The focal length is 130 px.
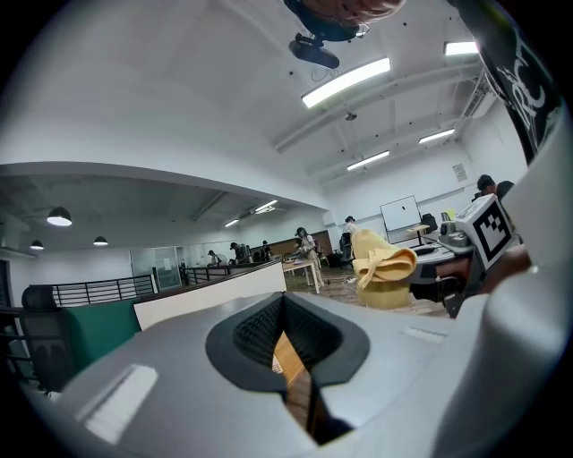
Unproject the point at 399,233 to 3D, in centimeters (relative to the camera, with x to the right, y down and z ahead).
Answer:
(381.4, 14.1, 379.1)

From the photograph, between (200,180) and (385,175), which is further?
(385,175)

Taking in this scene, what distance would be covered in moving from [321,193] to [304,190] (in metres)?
1.44

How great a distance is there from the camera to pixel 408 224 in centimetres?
363.6

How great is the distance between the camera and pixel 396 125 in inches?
95.83

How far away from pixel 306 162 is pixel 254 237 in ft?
11.72

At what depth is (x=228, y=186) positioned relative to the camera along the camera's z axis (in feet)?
5.54

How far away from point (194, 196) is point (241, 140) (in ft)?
8.47

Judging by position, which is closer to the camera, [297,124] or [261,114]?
[261,114]

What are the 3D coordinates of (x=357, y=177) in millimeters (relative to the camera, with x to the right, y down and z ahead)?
(2595, -1888, 4451)

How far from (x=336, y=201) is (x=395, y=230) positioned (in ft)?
7.69

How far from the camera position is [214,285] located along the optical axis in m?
1.15

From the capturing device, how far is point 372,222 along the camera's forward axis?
4298mm

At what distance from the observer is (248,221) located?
5.75 metres

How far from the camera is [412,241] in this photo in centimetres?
322.3

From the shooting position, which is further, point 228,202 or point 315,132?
point 228,202

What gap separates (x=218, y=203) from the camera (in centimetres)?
440.3

